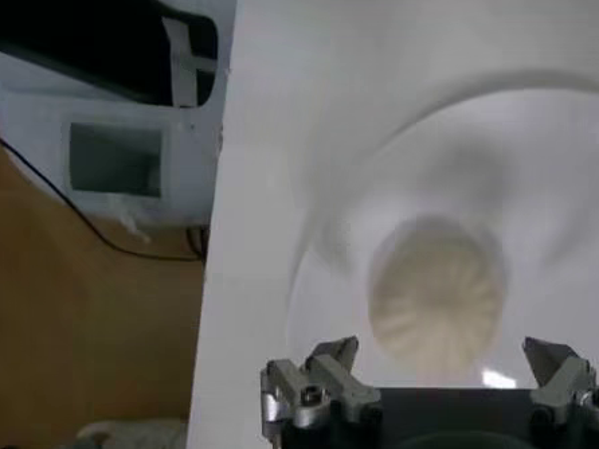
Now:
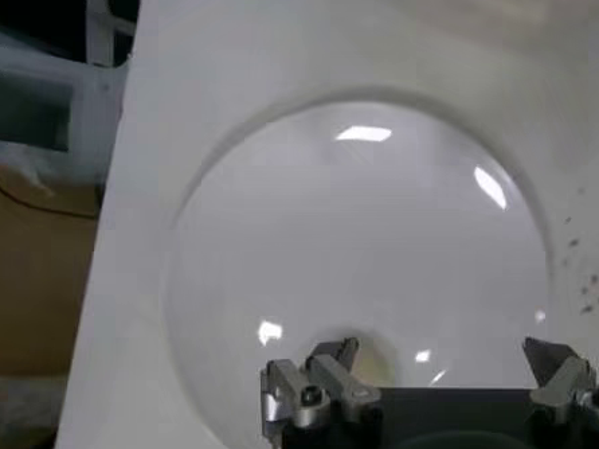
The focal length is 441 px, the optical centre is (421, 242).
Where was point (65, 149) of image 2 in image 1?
[158, 194]
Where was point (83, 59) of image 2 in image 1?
[170, 103]
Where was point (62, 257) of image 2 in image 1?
[160, 301]
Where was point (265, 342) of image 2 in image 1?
hidden
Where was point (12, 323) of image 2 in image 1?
[122, 369]
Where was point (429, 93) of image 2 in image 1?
[592, 71]
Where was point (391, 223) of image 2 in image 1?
[561, 246]
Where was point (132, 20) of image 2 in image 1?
[212, 57]
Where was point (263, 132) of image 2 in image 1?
[395, 143]
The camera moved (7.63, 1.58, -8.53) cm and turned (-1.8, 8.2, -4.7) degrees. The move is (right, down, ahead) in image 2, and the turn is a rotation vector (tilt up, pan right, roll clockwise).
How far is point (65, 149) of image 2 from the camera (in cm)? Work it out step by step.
Same point in image 1: (158, 194)
Lens distortion: small
Without the rotation = (158, 194) rotated by (1.8, -8.2, 4.7) degrees = (68, 148)
Shift in x = 68 − 65 = 3 px, too small to triangulate
Estimated depth ≈ 80.6 cm
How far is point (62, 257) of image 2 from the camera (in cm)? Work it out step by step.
Same point in image 1: (160, 301)
Lens distortion: small
Without the rotation = (160, 301) rotated by (1.8, -8.2, 4.7) degrees = (63, 266)
Shift in y = 266 − 257 = 9 px, too small to triangulate
Estimated depth ≈ 98.1 cm
